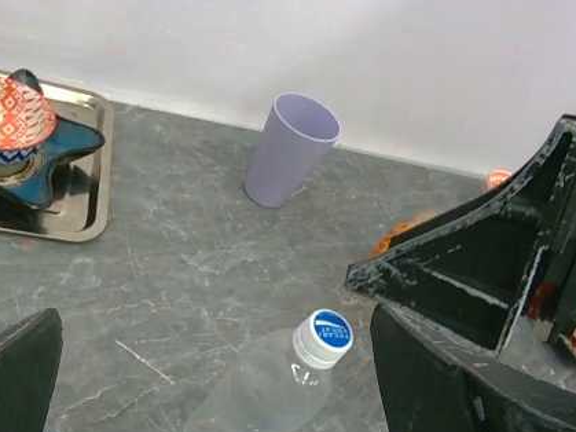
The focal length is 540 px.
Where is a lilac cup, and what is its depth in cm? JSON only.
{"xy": [289, 163], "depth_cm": 63.8}
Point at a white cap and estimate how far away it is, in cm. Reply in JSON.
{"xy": [322, 339], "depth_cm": 31.2}
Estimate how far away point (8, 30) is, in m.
0.665
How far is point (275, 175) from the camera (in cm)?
65.7
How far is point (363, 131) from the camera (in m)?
0.884
